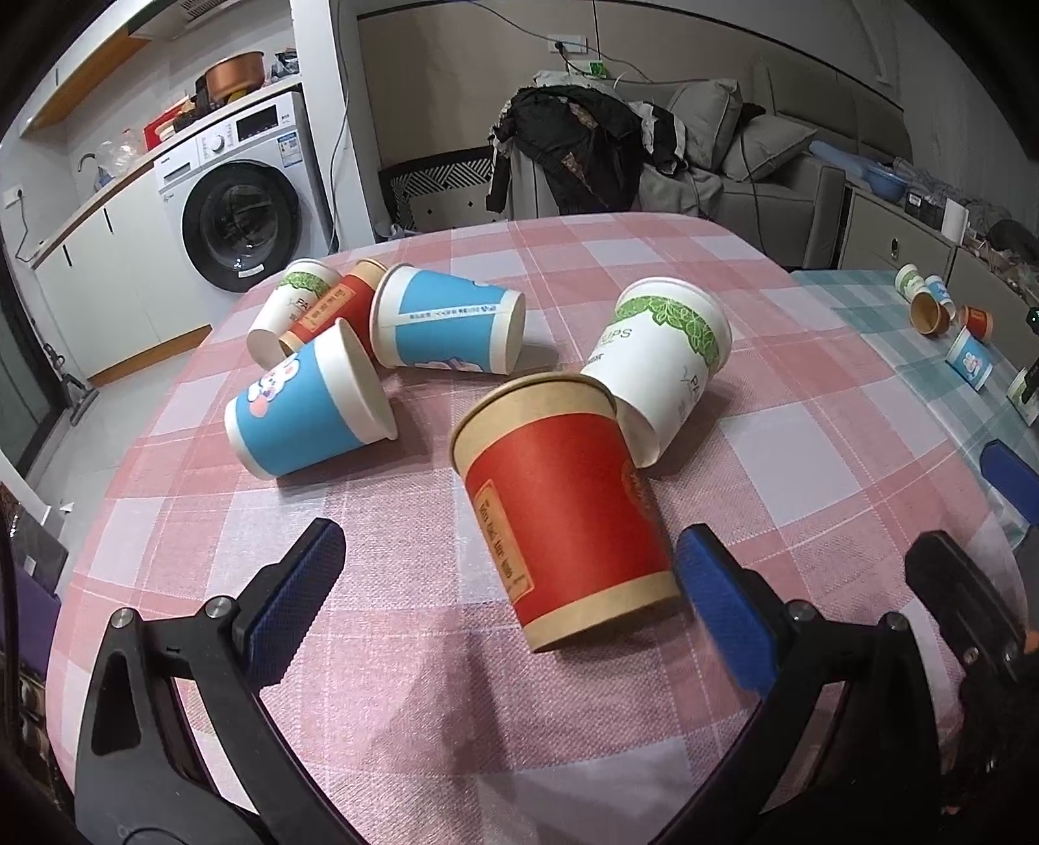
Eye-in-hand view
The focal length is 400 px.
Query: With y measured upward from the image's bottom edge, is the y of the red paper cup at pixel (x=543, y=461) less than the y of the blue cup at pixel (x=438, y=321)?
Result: yes
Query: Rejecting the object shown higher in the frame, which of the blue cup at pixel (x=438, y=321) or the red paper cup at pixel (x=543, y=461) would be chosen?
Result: the red paper cup
